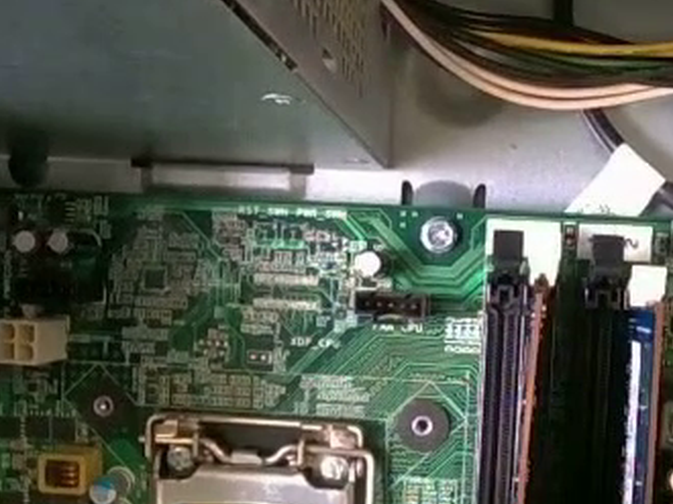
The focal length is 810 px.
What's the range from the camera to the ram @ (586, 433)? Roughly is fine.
0.16 m
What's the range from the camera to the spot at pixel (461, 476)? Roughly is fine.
0.18 m
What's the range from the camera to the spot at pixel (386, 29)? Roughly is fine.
0.18 m
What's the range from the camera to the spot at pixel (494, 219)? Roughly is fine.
0.18 m
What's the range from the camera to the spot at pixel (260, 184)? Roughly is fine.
0.19 m
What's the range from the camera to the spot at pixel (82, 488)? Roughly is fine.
0.19 m
